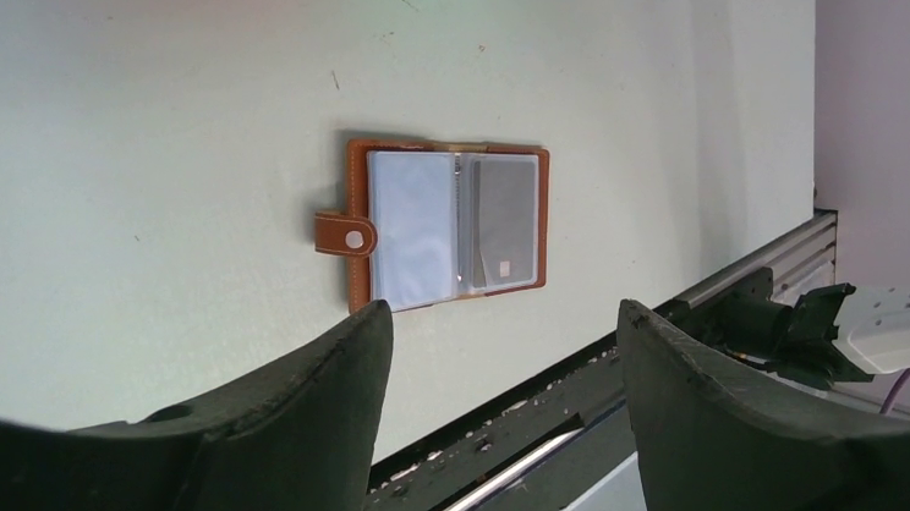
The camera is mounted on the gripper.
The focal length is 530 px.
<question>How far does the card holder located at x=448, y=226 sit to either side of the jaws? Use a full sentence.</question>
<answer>Measured left/right from the fingertips, the card holder located at x=448, y=226 sits 3.7 cm left.</answer>
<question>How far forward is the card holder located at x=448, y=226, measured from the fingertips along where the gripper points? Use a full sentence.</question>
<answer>For the fingertips to be even with the card holder located at x=448, y=226, the arm must advance 14.4 cm.</answer>
